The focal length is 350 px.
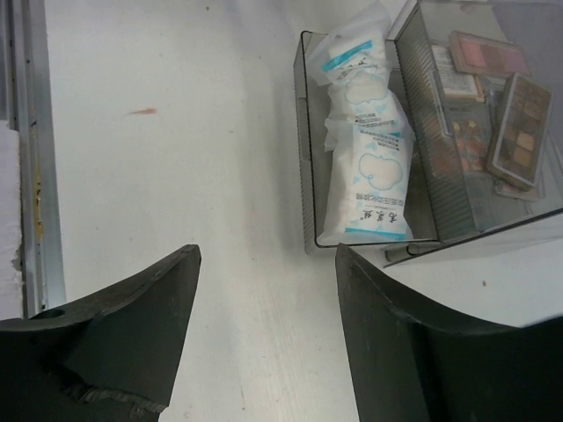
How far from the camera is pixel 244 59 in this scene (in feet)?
1.549

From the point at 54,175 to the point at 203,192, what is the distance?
0.546 feet

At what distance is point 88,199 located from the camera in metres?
0.379

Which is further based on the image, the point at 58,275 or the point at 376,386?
the point at 58,275

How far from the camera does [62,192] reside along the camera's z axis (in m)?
0.375

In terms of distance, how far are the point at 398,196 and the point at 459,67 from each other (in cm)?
16.2

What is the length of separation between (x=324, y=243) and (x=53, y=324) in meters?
0.267

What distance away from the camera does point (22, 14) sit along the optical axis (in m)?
0.440

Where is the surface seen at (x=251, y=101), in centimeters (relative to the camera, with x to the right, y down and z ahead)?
(-4.0, -15.1, 45.4)

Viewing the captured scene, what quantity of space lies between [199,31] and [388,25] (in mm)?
256

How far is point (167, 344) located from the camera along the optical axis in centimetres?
11.1

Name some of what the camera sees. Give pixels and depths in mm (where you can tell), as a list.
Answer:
- pulled-out drawer (305, 132)
- puffy white-and-blue packets (365, 168): 336 mm

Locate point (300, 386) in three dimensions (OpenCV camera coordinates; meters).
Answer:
(0.020, 0.180, 0.362)

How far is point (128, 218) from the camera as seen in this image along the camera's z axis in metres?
0.381

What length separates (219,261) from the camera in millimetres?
385

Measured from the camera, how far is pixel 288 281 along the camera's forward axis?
39.3 cm

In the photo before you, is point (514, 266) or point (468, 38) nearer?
point (468, 38)

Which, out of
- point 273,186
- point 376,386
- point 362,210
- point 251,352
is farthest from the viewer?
point 273,186
